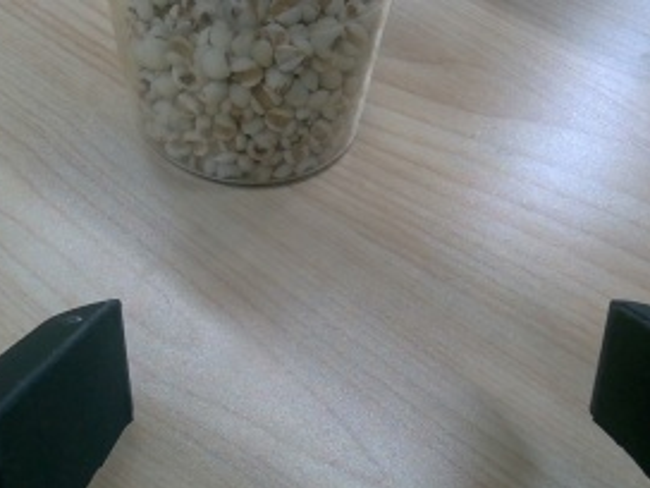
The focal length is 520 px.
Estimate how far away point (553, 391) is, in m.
0.121
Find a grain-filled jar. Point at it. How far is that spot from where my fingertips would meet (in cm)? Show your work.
Where the fingertips would meet: at (357, 327), depth ≈ 11.2 cm
Grain-filled jar: at (247, 82), depth ≈ 11.3 cm
Forward = object depth - fingertip depth = 11.3 - 11.2 = 0.1 cm
Right of the fingertips ≈ -2.4 cm
Down from the fingertips ≈ -5.3 cm
Distance = √(forward² + right² + down²) = √(0.1² + (-2.4)² + (-5.3)²) = 5.8 cm
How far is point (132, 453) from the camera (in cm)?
10.2
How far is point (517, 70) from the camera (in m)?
0.181
